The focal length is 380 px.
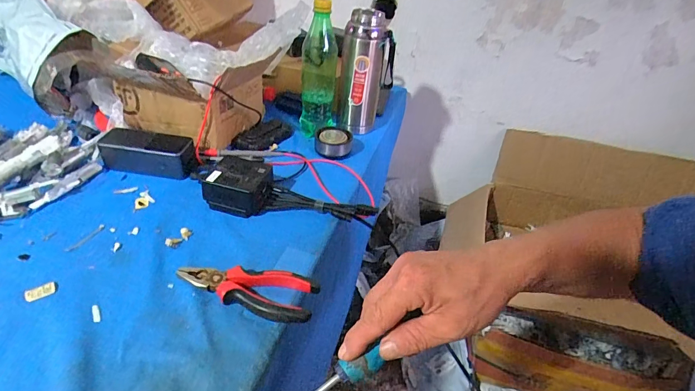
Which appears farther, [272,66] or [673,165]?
[673,165]

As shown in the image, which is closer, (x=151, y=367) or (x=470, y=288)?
(x=470, y=288)

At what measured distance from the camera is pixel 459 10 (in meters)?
0.85

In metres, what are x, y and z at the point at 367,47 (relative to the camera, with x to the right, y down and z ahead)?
(0.035, -0.253, 0.647)

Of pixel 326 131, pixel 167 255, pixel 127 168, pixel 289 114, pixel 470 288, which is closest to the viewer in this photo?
pixel 470 288

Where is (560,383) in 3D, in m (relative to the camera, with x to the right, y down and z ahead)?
(0.507, 0.448, 0.900)

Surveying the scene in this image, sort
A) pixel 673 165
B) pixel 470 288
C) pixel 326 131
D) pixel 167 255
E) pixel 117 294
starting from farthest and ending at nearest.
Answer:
1. pixel 673 165
2. pixel 326 131
3. pixel 167 255
4. pixel 117 294
5. pixel 470 288

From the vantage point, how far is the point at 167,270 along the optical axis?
447 millimetres

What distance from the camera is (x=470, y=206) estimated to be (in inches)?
39.90

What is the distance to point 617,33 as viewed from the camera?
2.675ft

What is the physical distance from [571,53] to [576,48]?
1.2 centimetres

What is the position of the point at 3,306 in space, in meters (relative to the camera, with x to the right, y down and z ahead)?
(-0.355, 0.114, 0.389)

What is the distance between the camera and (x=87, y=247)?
461mm

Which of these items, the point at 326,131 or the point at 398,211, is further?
the point at 398,211

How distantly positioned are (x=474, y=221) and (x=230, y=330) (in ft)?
2.54

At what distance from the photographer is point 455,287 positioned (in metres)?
0.28

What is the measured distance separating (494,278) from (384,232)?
2.624 feet

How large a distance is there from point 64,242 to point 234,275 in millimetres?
223

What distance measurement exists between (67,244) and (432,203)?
3.049ft

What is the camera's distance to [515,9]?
2.746 feet

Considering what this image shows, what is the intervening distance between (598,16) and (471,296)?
33.04 inches

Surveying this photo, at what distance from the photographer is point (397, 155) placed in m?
1.09

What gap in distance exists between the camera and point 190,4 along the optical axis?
77.4 cm
